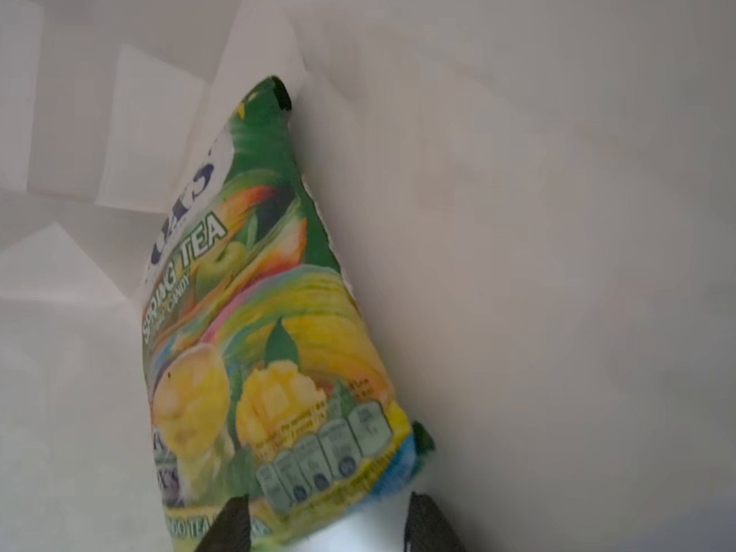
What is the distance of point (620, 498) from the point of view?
6.7cm

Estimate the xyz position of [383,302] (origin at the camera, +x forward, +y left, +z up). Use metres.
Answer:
(0.114, -0.004, -0.008)

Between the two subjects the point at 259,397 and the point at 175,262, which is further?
the point at 175,262

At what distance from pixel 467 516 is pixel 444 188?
0.073 m

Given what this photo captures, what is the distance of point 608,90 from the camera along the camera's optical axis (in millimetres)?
77

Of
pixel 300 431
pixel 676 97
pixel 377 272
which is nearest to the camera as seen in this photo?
pixel 676 97

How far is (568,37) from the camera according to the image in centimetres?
8.2

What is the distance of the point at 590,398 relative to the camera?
7.3 centimetres

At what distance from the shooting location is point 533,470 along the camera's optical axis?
7.8 cm

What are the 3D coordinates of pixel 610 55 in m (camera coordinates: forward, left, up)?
(0.077, -0.043, 0.037)

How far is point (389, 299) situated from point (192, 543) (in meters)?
0.088

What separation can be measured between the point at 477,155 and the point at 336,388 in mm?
62

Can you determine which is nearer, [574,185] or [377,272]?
[574,185]

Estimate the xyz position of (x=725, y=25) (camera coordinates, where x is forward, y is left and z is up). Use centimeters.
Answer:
(6.6, -5.3, 3.5)

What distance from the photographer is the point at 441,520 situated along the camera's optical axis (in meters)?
0.081

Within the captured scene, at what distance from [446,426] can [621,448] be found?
36 millimetres

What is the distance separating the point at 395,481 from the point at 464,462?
0.057 ft

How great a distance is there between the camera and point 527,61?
8.7 cm

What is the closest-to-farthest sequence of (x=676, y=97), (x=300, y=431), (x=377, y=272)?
(x=676, y=97) → (x=300, y=431) → (x=377, y=272)

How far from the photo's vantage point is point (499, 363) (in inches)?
3.38

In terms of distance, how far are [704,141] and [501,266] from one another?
0.036 metres

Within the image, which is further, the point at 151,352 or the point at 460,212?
the point at 151,352

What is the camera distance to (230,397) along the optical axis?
103 mm
